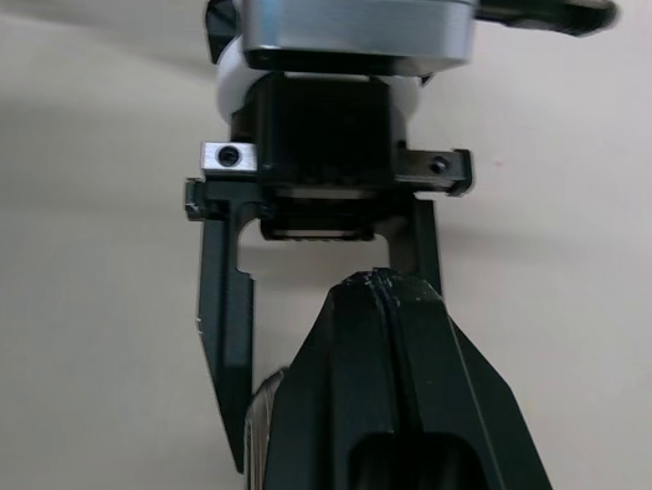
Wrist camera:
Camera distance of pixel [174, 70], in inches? 9.5 inches
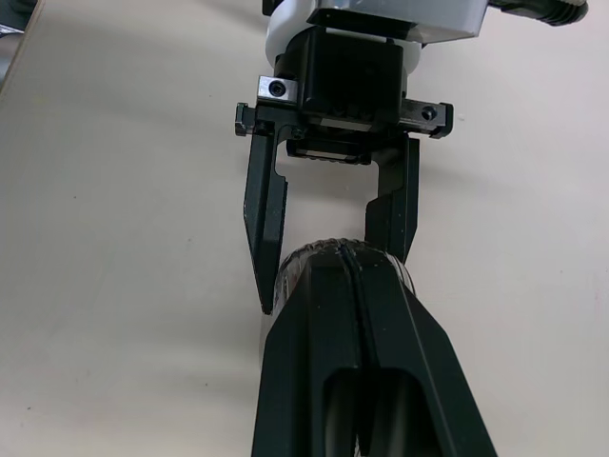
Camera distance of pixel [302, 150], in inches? 6.7 inches
